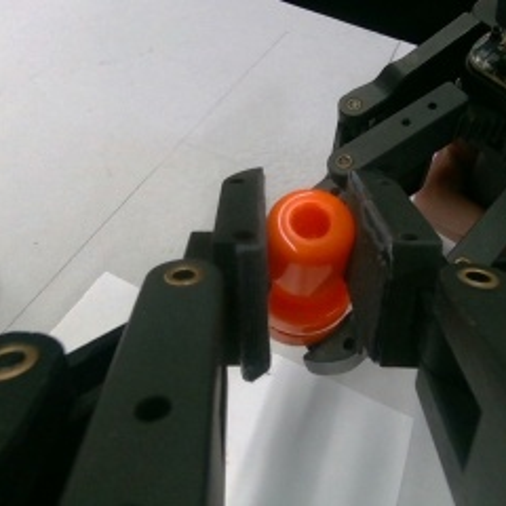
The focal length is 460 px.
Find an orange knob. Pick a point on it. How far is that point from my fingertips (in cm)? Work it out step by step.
Where the fingertips would meet: pixel (294, 233), depth: about 10.8 cm
Orange knob: pixel (308, 218), depth: about 10.0 cm
Forward = object depth - fingertip depth = 10.0 - 10.8 = -0.8 cm
Right of the fingertips: about 0.3 cm
Down from the fingertips: about -0.3 cm
Distance = sqrt(forward^2 + right^2 + down^2) = sqrt((-0.8)^2 + 0.3^2 + (-0.3)^2) = 0.9 cm
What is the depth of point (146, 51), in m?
0.333
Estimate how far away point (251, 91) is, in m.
0.324
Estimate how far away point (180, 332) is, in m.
0.062
